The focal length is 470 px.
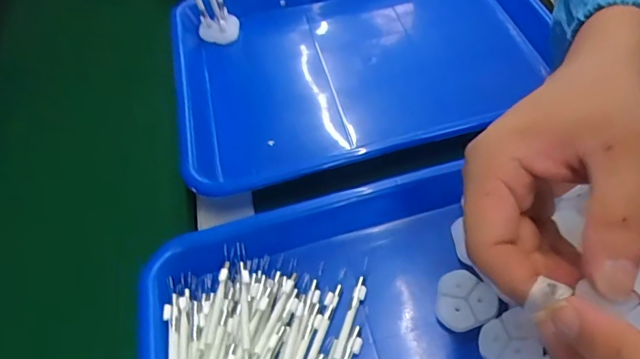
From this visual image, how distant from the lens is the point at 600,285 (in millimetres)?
157

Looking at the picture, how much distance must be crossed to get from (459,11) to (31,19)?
0.721 m

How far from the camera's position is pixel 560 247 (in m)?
0.221

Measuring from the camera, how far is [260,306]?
286 mm

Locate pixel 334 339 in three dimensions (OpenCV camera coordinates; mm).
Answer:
(9, 94, 281)

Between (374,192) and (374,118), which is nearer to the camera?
(374,192)

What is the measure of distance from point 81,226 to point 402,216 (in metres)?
0.559

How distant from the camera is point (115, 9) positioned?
36.44 inches

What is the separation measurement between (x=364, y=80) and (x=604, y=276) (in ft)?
0.964

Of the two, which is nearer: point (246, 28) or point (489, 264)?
point (489, 264)

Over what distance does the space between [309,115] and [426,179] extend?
5.11 inches

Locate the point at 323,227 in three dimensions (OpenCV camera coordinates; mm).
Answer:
(3, 32, 321)

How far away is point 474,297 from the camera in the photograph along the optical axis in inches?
10.90

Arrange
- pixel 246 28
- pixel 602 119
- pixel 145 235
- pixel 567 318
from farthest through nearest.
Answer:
pixel 145 235
pixel 246 28
pixel 602 119
pixel 567 318

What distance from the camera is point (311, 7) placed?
0.489m

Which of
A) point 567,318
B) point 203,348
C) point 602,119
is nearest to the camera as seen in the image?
point 567,318

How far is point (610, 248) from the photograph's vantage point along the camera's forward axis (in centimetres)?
15.9

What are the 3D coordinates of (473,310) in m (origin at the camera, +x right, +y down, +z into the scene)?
(0.092, 0.079, 0.274)

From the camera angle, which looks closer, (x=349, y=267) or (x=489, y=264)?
(x=489, y=264)

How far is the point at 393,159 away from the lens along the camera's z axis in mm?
355

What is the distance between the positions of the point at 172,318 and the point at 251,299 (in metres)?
0.044

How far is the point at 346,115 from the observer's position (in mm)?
396

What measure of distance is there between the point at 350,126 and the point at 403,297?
0.151 meters
